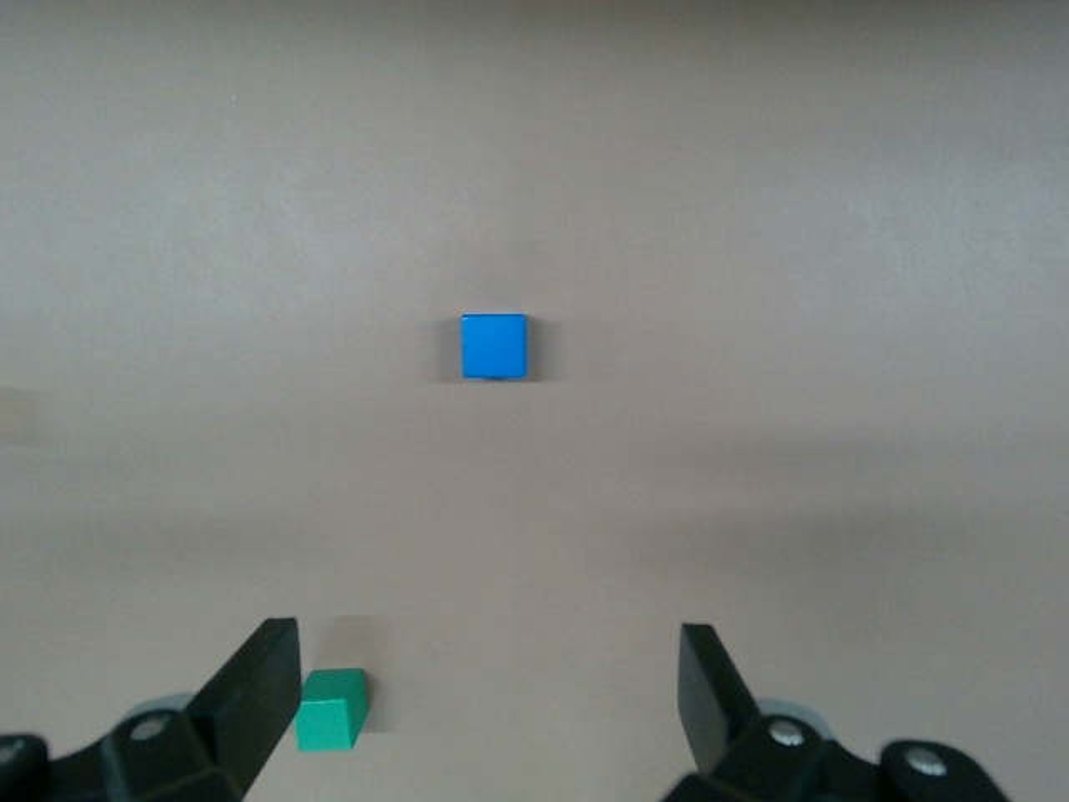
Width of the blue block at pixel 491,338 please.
~0.050 m
